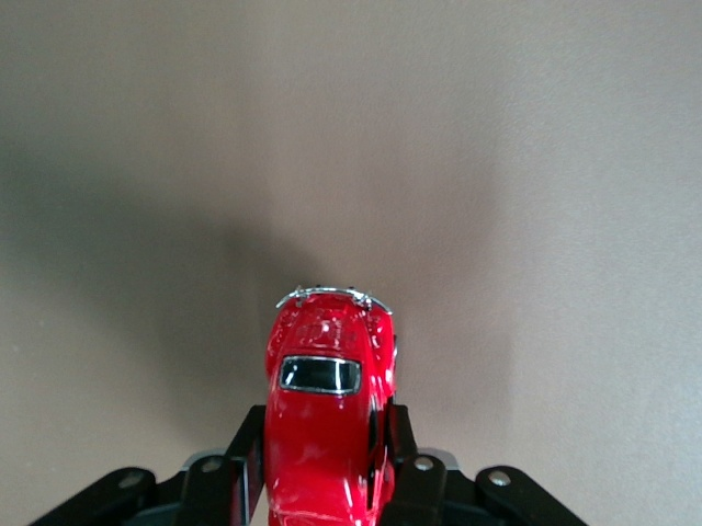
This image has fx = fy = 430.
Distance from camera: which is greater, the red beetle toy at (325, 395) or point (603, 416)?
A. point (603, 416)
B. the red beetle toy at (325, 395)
A. point (603, 416)
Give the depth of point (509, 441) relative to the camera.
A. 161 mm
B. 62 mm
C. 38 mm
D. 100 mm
A. 161 mm
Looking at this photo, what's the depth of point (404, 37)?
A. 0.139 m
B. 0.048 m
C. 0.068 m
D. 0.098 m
A. 0.139 m
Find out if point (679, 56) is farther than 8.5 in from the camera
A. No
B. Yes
A. No
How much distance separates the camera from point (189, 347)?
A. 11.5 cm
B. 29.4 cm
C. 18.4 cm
C. 18.4 cm
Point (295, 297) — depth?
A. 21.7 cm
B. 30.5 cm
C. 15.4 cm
C. 15.4 cm
